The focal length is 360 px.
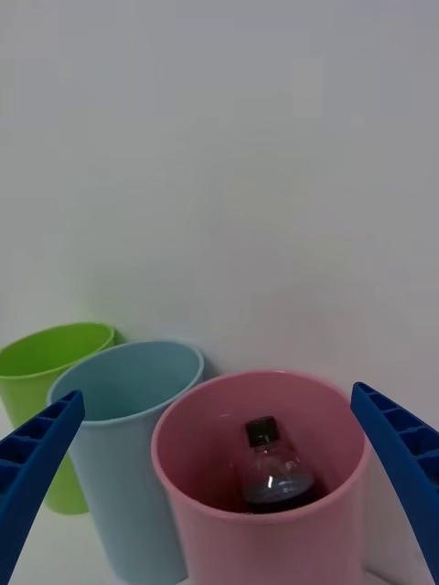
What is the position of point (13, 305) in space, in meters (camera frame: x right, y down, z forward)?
(-0.422, 0.022, 0.745)

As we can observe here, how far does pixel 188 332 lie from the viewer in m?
0.43

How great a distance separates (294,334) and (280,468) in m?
0.12

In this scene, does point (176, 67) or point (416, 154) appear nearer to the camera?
point (416, 154)

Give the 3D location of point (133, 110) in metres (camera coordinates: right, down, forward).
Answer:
(-0.086, -0.193, 0.372)

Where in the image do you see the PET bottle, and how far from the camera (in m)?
[269,468], 0.298 m

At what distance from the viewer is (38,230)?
57.7 cm

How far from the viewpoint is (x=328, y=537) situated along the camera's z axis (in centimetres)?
23.2

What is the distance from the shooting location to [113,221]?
45.0 cm

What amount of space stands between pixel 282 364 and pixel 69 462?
0.31 metres

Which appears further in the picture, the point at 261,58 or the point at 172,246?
the point at 172,246

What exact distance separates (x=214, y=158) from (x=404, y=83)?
6.30 inches

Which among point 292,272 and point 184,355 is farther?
point 184,355

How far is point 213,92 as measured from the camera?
0.31 m

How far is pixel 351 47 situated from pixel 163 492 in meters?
0.40

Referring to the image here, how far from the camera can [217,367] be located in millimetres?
423

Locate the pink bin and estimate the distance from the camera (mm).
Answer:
(261, 539), 220 mm

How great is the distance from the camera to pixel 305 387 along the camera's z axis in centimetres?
32.9

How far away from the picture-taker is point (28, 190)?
1.819 ft
